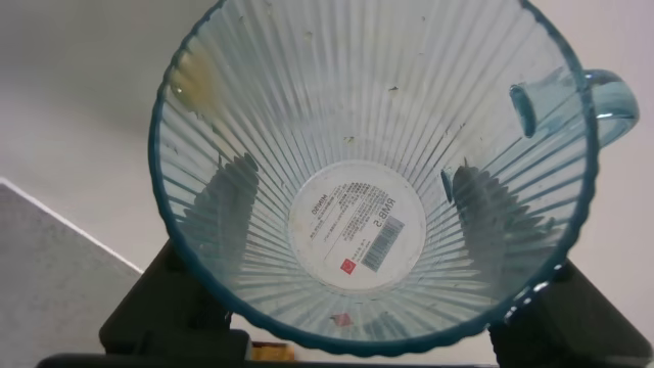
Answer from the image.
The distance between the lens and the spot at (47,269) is 33.0 cm.
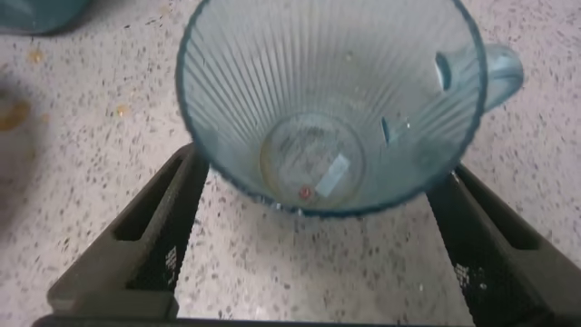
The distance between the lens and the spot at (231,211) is 17.9 cm.
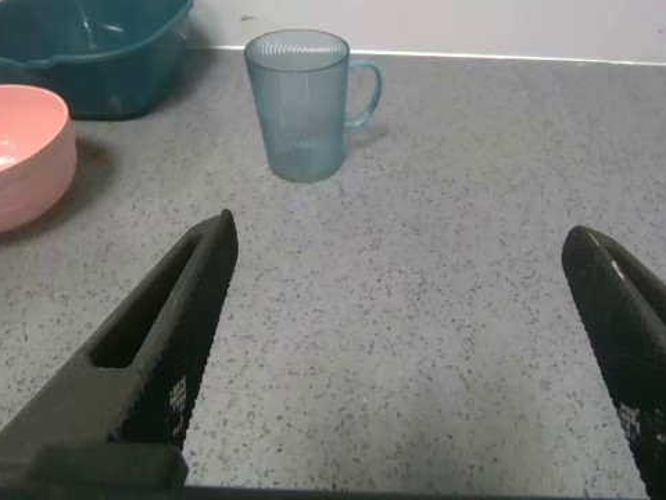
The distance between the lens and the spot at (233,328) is 30.7 cm.
